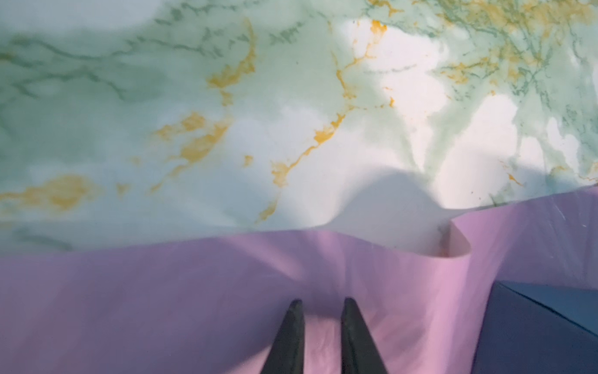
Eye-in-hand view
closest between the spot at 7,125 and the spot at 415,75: the spot at 7,125
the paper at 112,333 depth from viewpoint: 8.2cm
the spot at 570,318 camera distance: 12.2cm
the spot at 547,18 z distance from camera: 12.6cm
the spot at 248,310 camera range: 9.5cm
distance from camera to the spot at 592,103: 15.3cm
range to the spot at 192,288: 8.7cm
